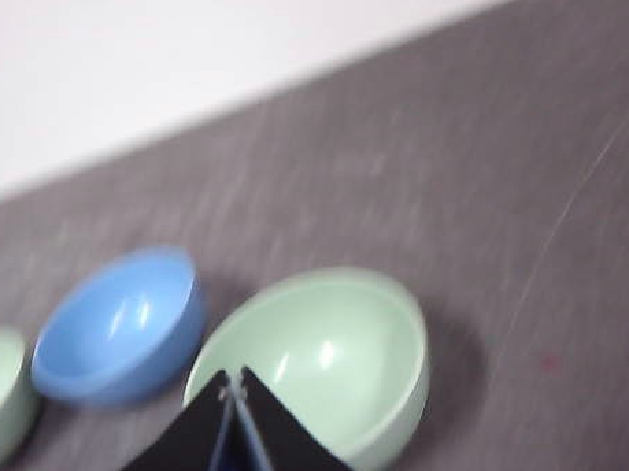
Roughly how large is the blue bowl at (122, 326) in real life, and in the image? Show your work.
Real size ≈ 12.9 cm
Opposite edges: (43, 393), (196, 280)
Size in the image = √((196 - 43)² + (393 - 280)²) = 190 px
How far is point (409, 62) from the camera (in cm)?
65.5
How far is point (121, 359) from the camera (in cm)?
49.4
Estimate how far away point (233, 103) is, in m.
0.81
